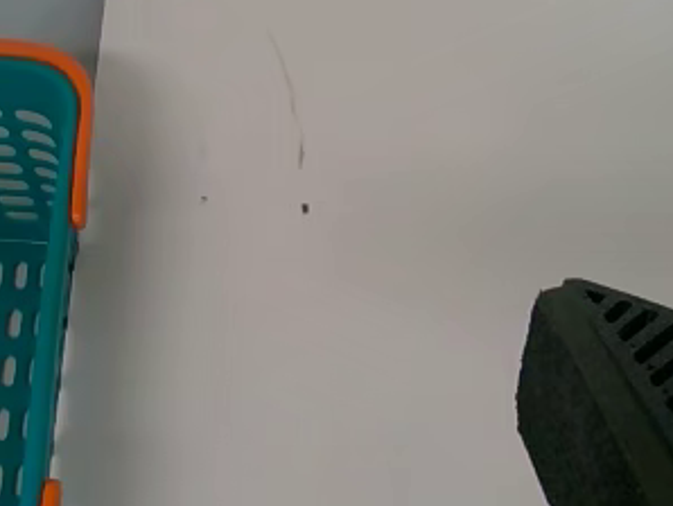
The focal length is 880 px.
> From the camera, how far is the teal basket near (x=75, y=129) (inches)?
17.1 in
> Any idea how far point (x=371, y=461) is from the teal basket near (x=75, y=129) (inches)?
8.7 in
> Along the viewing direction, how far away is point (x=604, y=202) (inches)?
20.3 in
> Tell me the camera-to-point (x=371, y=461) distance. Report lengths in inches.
17.2 in
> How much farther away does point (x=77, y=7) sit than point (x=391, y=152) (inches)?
5.2 in
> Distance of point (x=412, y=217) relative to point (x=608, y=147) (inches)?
5.1 in
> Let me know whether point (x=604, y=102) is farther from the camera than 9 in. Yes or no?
yes
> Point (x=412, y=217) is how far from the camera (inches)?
19.7 in
